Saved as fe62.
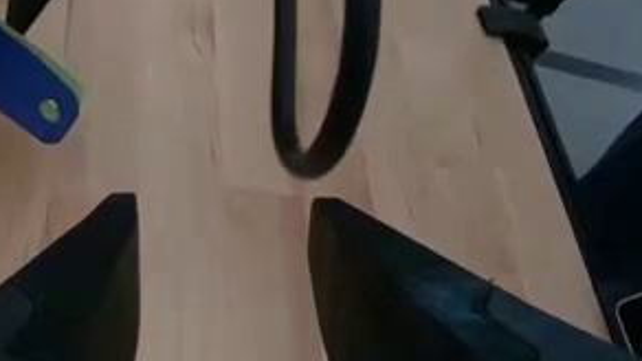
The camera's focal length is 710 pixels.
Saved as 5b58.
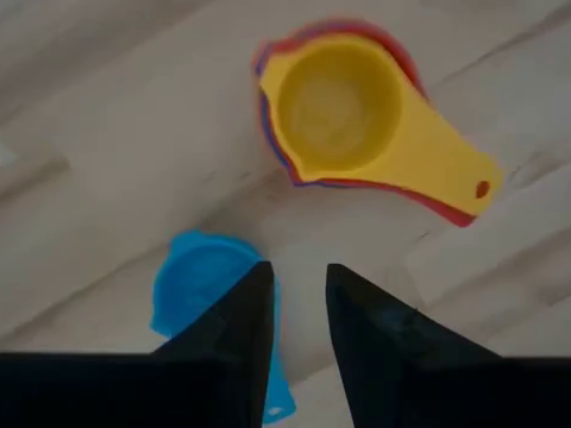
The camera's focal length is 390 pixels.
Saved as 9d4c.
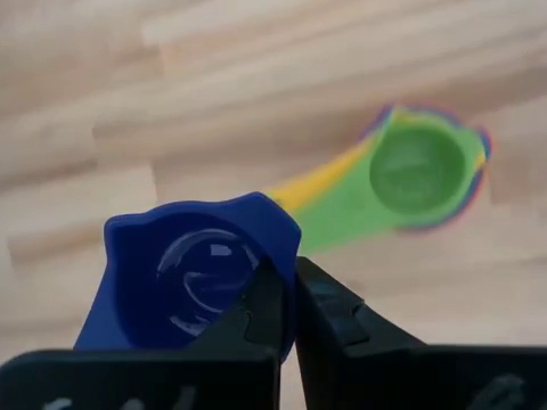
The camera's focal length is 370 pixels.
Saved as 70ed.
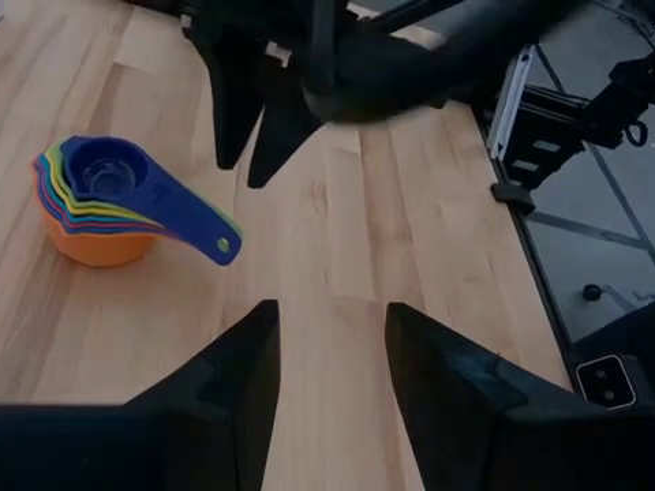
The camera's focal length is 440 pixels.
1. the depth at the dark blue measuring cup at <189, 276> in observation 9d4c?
116 mm
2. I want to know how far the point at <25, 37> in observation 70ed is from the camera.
419 mm
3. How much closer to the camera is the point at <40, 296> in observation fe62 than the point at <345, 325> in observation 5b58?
22 mm
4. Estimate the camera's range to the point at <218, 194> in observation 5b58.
250 mm
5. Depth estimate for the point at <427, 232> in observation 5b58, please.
267 mm
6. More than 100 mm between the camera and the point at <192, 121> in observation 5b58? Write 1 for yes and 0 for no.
1
